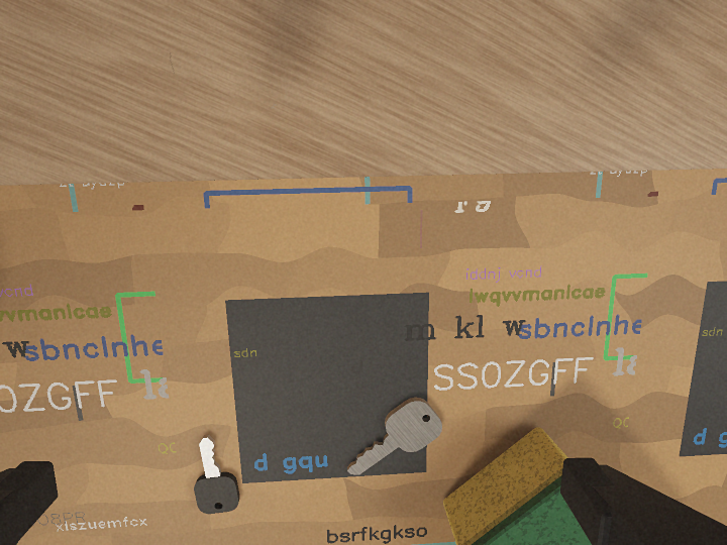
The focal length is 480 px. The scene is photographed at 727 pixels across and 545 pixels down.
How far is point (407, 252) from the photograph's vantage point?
0.217 metres

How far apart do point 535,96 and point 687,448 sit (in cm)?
20.0

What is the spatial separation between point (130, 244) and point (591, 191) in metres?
0.204

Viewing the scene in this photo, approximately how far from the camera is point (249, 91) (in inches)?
7.71

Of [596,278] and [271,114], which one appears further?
[596,278]

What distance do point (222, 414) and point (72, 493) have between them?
0.085 meters

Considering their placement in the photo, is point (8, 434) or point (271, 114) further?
point (8, 434)

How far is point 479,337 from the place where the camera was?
229 mm

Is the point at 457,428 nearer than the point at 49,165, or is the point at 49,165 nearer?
the point at 49,165

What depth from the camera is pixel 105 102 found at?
193 mm

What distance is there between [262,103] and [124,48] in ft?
0.184

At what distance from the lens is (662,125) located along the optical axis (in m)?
0.211

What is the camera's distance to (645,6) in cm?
19.8

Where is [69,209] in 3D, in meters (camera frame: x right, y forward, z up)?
(-0.124, 0.202, 0.027)

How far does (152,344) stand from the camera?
219mm

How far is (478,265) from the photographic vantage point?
0.723 feet

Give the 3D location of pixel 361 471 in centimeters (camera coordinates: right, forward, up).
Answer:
(-0.1, 23.9, -9.9)
